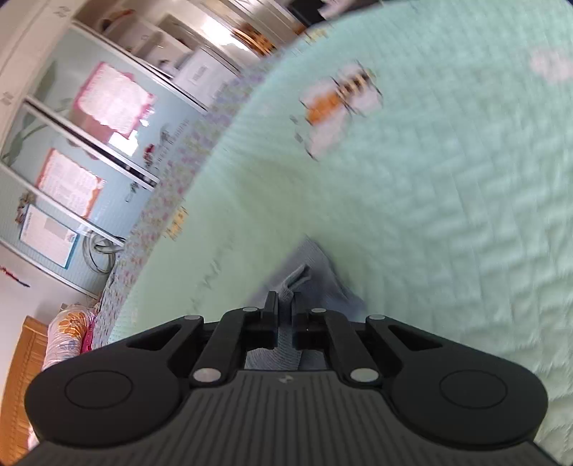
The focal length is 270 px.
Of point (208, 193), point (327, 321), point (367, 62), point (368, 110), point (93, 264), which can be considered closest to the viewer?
point (327, 321)

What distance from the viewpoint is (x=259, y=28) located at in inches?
88.89

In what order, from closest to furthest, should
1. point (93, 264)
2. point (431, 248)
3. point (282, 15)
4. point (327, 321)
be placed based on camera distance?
1. point (327, 321)
2. point (431, 248)
3. point (282, 15)
4. point (93, 264)

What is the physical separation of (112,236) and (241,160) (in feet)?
7.205

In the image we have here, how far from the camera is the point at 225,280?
27.7 cm

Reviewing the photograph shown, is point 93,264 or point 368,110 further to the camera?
point 93,264

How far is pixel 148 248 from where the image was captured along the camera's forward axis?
2.352ft

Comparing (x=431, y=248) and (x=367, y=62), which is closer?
(x=431, y=248)

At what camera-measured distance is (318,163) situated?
24.8 cm

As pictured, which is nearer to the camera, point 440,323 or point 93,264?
point 440,323

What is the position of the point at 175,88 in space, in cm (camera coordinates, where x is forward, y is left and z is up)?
(176.1, 90.0, 115.9)

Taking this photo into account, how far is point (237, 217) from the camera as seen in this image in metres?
0.327

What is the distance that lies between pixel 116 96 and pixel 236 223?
2092 mm

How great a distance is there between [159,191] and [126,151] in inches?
47.60

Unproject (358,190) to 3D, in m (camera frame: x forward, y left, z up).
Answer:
(0.192, -0.052, 0.033)

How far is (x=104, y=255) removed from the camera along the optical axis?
2019 millimetres

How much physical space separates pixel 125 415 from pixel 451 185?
175mm

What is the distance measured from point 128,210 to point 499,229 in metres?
2.438

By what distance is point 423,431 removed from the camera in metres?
0.036

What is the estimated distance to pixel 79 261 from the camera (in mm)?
1914

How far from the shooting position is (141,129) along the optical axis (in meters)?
1.787

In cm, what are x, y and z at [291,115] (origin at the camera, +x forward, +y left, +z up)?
(35.6, -0.5, 17.0)

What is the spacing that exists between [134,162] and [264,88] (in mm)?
1814
